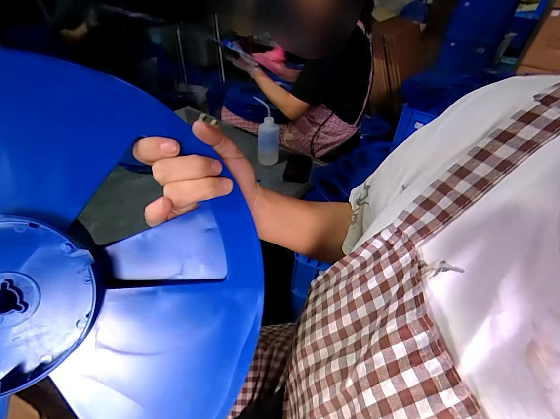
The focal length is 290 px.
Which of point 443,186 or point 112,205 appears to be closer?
point 443,186

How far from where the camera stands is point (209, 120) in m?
1.375

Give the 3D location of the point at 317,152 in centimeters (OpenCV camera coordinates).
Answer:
(15.9, -24.3, 123.5)

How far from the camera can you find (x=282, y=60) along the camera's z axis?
1.219 m

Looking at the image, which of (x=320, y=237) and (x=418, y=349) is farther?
(x=320, y=237)

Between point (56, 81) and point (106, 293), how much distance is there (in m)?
0.151

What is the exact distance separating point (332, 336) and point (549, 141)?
0.633ft

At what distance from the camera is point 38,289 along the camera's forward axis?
0.604 ft

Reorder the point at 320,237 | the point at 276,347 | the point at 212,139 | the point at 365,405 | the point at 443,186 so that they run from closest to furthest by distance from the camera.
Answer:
the point at 365,405 → the point at 443,186 → the point at 212,139 → the point at 320,237 → the point at 276,347

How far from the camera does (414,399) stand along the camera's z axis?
16.1 centimetres

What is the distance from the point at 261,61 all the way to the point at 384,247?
3.771 ft

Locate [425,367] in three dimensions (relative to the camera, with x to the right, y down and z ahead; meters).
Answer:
(0.081, 0.089, 0.162)

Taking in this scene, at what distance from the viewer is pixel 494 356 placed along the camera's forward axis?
0.148 meters

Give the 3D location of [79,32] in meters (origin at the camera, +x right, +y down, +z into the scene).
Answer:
(-1.232, -1.086, 1.781)

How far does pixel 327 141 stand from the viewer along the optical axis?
119.5 centimetres

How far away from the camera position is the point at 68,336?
0.186 metres

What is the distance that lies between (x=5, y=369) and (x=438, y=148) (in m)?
0.328

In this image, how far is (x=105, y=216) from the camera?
779 millimetres

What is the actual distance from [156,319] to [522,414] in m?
0.212

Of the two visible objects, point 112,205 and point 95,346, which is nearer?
point 95,346

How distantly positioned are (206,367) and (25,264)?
13.7cm

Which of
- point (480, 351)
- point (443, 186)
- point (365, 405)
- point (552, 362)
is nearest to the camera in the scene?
point (552, 362)

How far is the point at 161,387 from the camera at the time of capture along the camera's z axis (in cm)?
20.3
